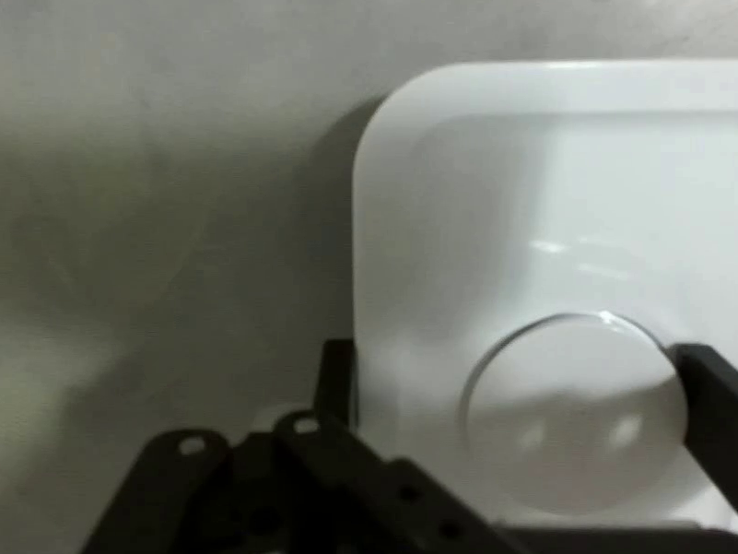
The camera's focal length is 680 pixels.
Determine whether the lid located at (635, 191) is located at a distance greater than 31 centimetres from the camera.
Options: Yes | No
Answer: No
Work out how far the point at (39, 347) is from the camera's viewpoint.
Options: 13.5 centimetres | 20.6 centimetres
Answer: 20.6 centimetres
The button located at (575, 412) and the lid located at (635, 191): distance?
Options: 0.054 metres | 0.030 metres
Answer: 0.054 metres
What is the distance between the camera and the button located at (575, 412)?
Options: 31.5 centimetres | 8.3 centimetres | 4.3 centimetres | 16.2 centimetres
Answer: 16.2 centimetres
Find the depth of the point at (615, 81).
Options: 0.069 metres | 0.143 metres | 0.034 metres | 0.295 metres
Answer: 0.143 metres
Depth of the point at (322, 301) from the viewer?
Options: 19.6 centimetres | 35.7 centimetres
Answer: 19.6 centimetres
